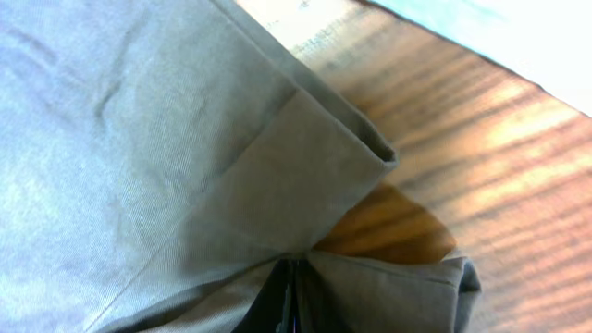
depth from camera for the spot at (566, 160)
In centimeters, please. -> About 8.4cm from the camera.
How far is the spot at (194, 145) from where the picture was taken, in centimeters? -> Depth: 9.1cm.
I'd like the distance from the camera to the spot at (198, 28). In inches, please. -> Depth: 3.3in.
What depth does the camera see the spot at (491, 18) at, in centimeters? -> Close to 7.6cm.
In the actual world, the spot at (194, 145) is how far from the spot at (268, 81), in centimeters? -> roughly 3.0cm
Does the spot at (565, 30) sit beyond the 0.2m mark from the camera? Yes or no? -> No
